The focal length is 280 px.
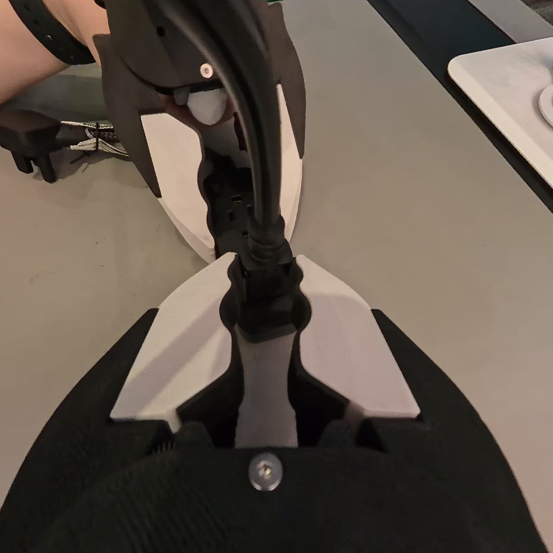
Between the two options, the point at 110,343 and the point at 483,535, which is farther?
the point at 110,343

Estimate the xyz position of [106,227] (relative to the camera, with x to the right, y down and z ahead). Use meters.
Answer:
(-0.124, -0.036, 0.203)

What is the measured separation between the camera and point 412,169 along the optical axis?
23.5 centimetres

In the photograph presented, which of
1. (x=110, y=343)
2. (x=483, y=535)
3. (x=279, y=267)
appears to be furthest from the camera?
(x=110, y=343)

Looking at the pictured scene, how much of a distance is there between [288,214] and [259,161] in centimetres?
10.7

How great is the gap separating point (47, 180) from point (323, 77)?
26.1 cm

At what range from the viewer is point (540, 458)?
15.6cm

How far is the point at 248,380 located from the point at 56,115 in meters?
0.276

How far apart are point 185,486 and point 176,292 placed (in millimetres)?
64

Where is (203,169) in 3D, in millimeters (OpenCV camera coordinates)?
(-53, -77, 203)

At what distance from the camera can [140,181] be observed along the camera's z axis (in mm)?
220

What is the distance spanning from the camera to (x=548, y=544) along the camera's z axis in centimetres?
14.1

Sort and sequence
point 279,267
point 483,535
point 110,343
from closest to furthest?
1. point 483,535
2. point 279,267
3. point 110,343

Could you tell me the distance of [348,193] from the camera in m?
0.223

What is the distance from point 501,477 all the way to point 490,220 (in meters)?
0.216

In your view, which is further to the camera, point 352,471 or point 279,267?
point 279,267

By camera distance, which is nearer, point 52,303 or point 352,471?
point 352,471

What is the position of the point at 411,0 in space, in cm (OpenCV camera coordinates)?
(16.2, -33.4, 34.4)

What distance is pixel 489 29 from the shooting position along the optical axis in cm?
32.3

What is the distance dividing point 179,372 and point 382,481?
0.050 m

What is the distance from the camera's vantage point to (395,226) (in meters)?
0.212

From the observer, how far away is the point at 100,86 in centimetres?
26.1

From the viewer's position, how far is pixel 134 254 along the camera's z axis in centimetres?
19.5
